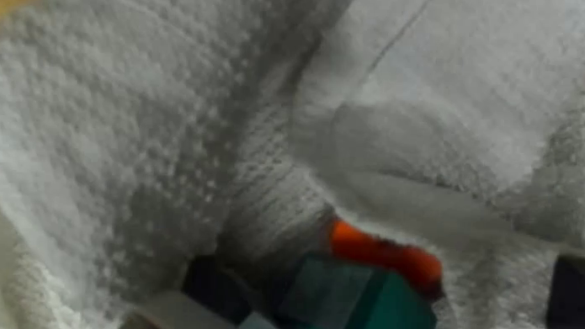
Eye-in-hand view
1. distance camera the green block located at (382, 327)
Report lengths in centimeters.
About 16.4 cm.
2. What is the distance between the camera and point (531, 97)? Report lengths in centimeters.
About 15.9 cm.
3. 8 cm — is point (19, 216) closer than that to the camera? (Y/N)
N.
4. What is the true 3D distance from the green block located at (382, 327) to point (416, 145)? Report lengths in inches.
About 2.0 in.
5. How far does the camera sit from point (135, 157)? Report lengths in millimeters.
About 133 mm.
